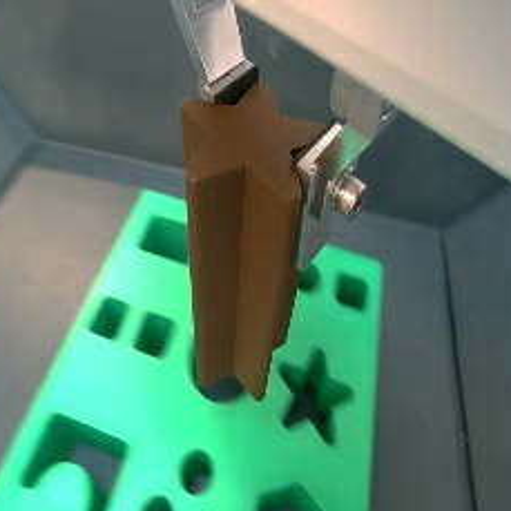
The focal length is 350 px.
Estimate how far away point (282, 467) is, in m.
0.225
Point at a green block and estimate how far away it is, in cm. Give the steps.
Pixel: (190, 469)
Edges: (56, 360), (372, 458)
Size in pixels = sqrt((372 - 56)^2 + (458 - 360)^2) = 331 px
Real size ≈ 22.7 cm
Distance from the camera = focal length * real size / size in pixels = 350 * 22.7 / 331 = 24.0 cm
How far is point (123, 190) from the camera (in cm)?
40.9
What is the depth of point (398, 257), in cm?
37.8
